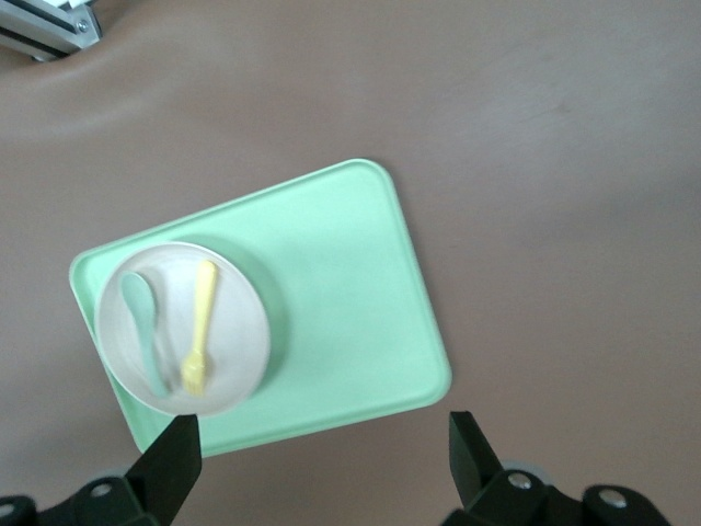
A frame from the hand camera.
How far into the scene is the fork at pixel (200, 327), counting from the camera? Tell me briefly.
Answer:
Close to 46.7 centimeters.
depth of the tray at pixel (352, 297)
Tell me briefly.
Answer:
Close to 44.6 centimeters.
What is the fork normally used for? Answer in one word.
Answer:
Eating
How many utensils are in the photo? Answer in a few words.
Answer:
Two utensils
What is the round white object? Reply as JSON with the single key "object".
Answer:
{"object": "plate"}
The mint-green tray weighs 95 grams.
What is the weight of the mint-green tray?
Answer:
The mint-green tray weighs 95 grams.
